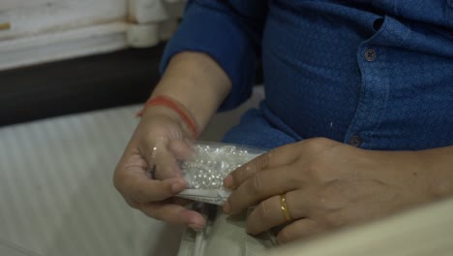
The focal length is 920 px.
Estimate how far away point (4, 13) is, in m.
1.181
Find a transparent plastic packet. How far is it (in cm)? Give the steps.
Position in the image: (213, 169)
Edge pixels: (178, 196), (246, 145)
Span in pixels = sqrt((246 - 178)^2 + (196 - 145)^2) = 85 px
Real span: about 8.2 cm
Distance = focal length * real span / span in pixels = 920 * 8.2 / 85 = 88.8 cm
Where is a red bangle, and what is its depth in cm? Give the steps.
Position in the image: (173, 107)
Edge pixels: (149, 99), (196, 124)
Span in pixels = sqrt((196 - 149)^2 + (124 - 99)^2) = 53 px
Real span: about 5.5 cm
Distance = focal length * real span / span in pixels = 920 * 5.5 / 53 = 95.5 cm
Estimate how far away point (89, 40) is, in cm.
125.1
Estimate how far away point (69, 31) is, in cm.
122.6
